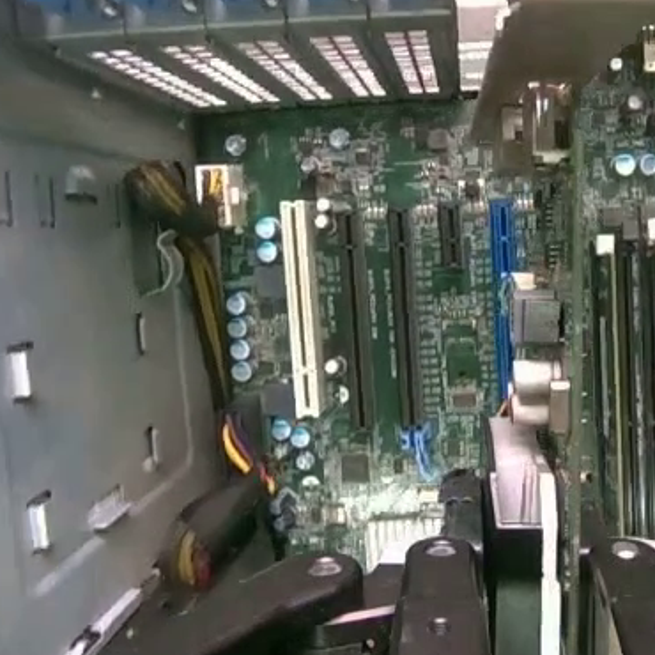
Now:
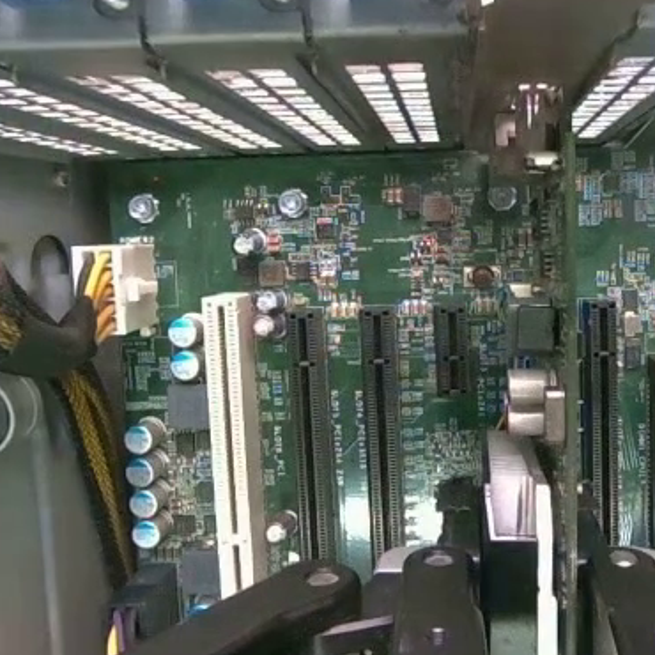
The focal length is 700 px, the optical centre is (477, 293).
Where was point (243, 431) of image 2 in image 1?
[309, 295]
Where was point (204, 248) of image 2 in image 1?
[277, 172]
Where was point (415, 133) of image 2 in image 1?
[422, 85]
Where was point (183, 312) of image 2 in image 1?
[263, 216]
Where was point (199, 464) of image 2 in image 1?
[276, 325]
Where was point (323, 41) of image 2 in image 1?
[375, 19]
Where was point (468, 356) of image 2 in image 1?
[462, 242]
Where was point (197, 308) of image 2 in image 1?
[275, 212]
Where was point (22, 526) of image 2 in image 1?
[169, 349]
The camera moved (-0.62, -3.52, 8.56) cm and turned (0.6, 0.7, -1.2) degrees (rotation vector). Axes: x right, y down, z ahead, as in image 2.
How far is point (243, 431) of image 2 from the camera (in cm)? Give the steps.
In image 1: (309, 295)
Lens distortion: small
Corrected for the turn = (309, 295) rotated by (-0.6, -0.7, 1.2) degrees = (300, 299)
Shift in y = 299 - 431 = -132 px
Pixels from centre = 299 - 293 = 6 px
Depth = (focal length · move down - pixels from centre · move ahead) / shift = (700 · (-3.52) - 6 · 8.56) / (-132) = (-2464 - 51.36) / (-132) = -2515.36 / (-132) = 19.1 cm
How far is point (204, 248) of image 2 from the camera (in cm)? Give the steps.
In image 1: (277, 172)
Lens distortion: small
Corrected for the turn = (277, 172) rotated by (-0.6, -0.7, 1.2) degrees = (271, 175)
Shift in y = 175 - 248 = -73 px
Pixels from centre = 175 - 293 = -118 px
Depth = (focal length · move down - pixels from centre · move ahead) / shift = (700 · (-3.52) - (-118) · 8.56) / (-73) = (-2464 - (-1010.08)) / (-73) = -1453.92 / (-73) = 19.9 cm
